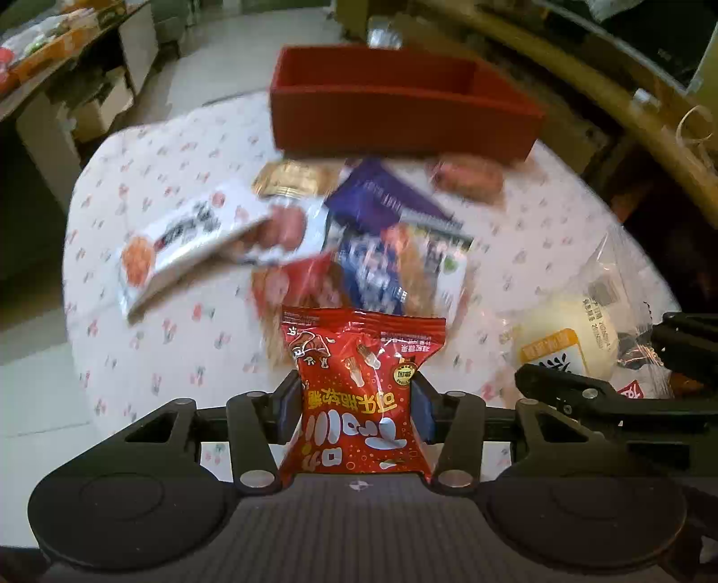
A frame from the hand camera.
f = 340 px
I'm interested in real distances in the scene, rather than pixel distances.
### Work out how far the spot at (548, 329) is from the spot at (398, 149). Reply in plain English.
24.5 centimetres

### Work out how far the spot at (291, 144) is from the spot at (273, 43). Reply in plain English.
148.4 centimetres

### Work out how far the spot at (112, 156) is from the spot at (346, 284). Reply in plain English.
33.4 centimetres

### Find the depth of the spot at (398, 149). Reply in plain English.
Depth: 31.5 centimetres.

### camera to the spot at (112, 156) distance pls
Reply in plain English.
That's 28.6 centimetres.

